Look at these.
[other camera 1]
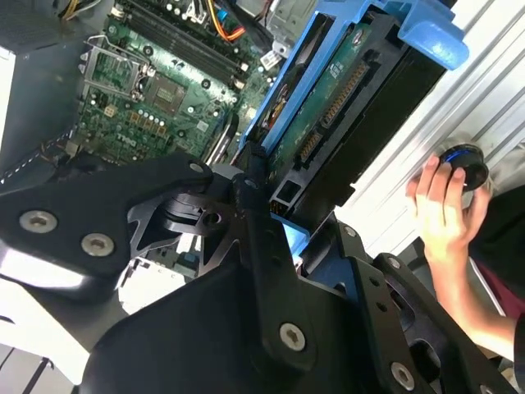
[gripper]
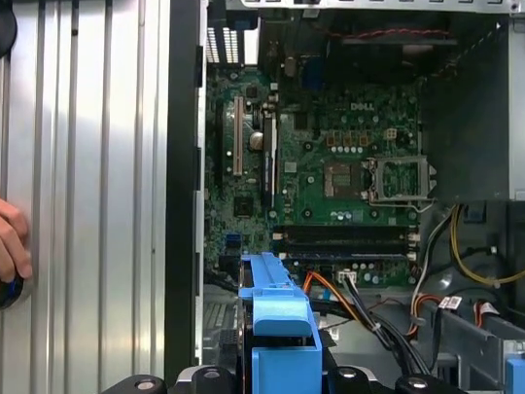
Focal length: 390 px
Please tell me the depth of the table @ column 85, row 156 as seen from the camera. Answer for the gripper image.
17.5 inches.
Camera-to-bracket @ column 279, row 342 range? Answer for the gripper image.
4.7 inches.
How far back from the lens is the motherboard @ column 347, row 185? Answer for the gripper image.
17.1 inches.
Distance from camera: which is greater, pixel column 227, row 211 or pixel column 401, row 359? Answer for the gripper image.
Pixel column 227, row 211.
